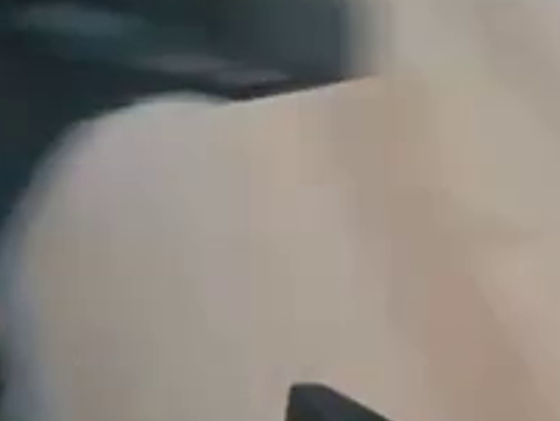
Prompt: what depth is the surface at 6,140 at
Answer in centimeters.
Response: Around 16.6 centimeters

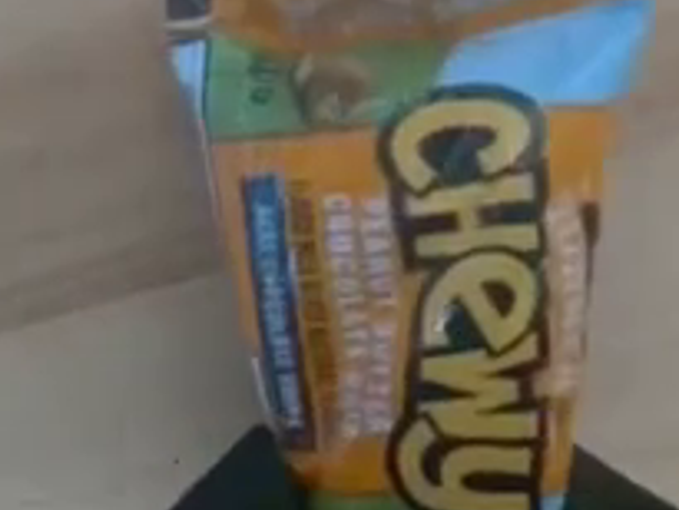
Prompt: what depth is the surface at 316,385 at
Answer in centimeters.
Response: Around 8.4 centimeters

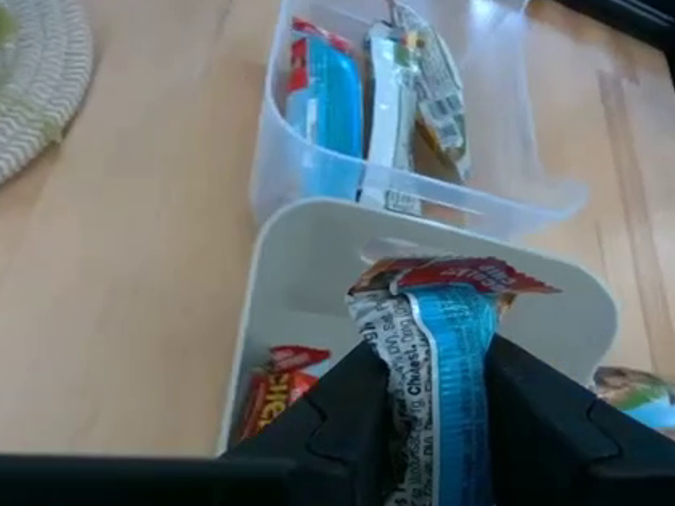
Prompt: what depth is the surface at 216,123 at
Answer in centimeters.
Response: Around 27.0 centimeters

